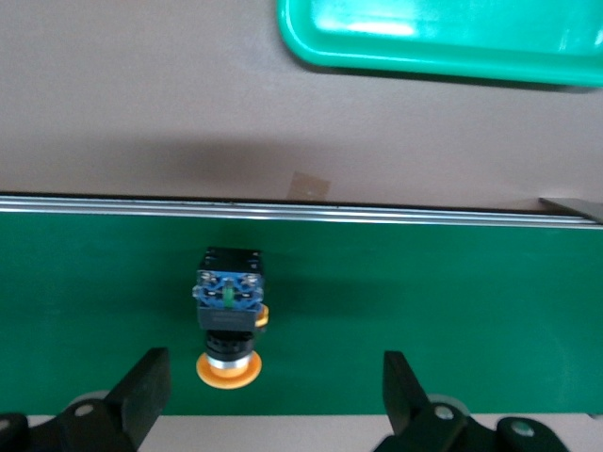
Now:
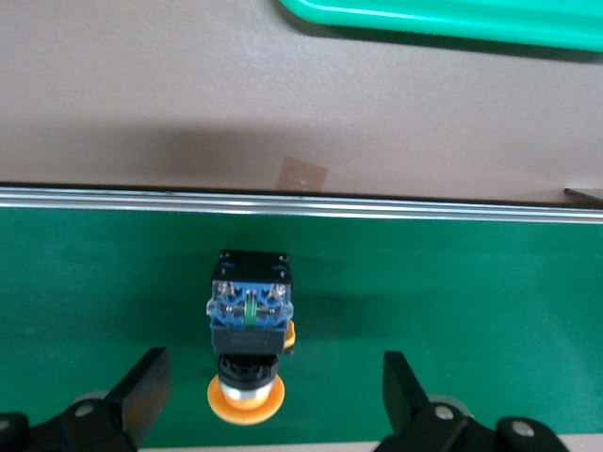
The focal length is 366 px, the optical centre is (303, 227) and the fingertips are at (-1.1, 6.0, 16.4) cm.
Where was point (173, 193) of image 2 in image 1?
[182, 202]
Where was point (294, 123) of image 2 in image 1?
[301, 144]
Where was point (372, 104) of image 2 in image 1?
[368, 127]
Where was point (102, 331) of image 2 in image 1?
[112, 311]
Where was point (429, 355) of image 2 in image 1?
[418, 337]
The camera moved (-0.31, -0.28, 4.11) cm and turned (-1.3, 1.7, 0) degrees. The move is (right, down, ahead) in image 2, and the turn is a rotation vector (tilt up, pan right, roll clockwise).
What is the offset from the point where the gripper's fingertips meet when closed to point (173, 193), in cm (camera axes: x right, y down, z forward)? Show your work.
Match in image 1: (182, 202)
Lens distortion: small
With the camera's turn undone = (182, 202) rotated by (1.3, -1.7, 0) degrees = (170, 193)
Disparity in x = 170 − 173 = -3 px, too small to triangulate
Depth ≈ 17.8 cm
Right of the camera = (x − centre x) × depth ÷ focal length = (173 − 303) × 17.8 ÷ 366 = -6.3 cm
Down from the camera = (y − centre y) × depth ÷ focal length = (193 − 227) × 17.8 ÷ 366 = -1.7 cm
Offset = (right, down, depth) − fingertips = (-6.3, -1.7, 17.8) − (-1.1, 6.0, 16.4) = (-5.2, -7.7, 1.4) cm
Between the fingers? no
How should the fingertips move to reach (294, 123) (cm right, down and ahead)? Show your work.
Match in image 1: (301, 144)
Lens distortion: small
With the camera's turn undone = (301, 144) rotated by (1.3, -1.7, 0) degrees = (290, 135)
Disparity in y = 135 − 123 = 12 px
Pixels from centre = 135 − 227 = -92 px
Depth = (focal length × move down − pixels from centre × move ahead) ÷ disparity = (366 × (-0.28) − (-92) × 4.11) ÷ 12 = (-102.48 − (-378.12)) ÷ 12 = 275.64 ÷ 12 = 23.0 cm
Right of the camera = (x − centre x) × depth ÷ focal length = (294 − 303) × 23.0 ÷ 366 = -0.6 cm
Down from the camera = (y − centre y) × depth ÷ focal length = (123 − 227) × 23.0 ÷ 366 = -6.5 cm
Offset = (right, down, depth) − fingertips = (-0.6, -6.5, 23.0) − (-1.1, 6.0, 16.4) = (0.5, -12.5, 6.6) cm
Between the fingers? no
